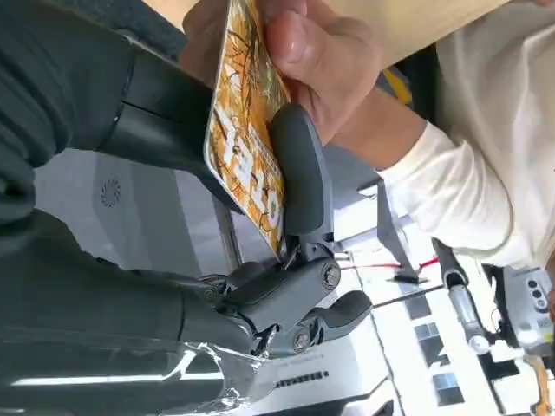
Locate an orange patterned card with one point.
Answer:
[244,130]

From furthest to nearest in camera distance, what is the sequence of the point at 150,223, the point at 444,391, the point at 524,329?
the point at 444,391
the point at 524,329
the point at 150,223

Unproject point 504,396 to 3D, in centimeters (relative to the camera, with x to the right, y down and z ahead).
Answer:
(294.5, 245.3, 467.6)

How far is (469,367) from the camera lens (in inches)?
194.72

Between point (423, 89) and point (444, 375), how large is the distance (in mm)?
5513

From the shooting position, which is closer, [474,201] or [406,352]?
[474,201]

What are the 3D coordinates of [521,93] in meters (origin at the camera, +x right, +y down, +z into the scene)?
(0.357, -0.168, 0.529)

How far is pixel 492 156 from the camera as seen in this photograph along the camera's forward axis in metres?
0.54

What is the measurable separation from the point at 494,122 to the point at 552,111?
8.2 centimetres

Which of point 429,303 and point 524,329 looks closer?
point 524,329

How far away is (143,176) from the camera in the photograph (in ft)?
3.84

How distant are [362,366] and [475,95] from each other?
5.27 m

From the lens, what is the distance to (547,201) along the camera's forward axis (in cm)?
52.0

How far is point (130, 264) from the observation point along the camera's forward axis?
109.6 centimetres

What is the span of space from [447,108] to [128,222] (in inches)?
35.56

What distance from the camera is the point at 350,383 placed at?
5.06 metres

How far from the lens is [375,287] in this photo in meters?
5.80

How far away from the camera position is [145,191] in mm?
1152
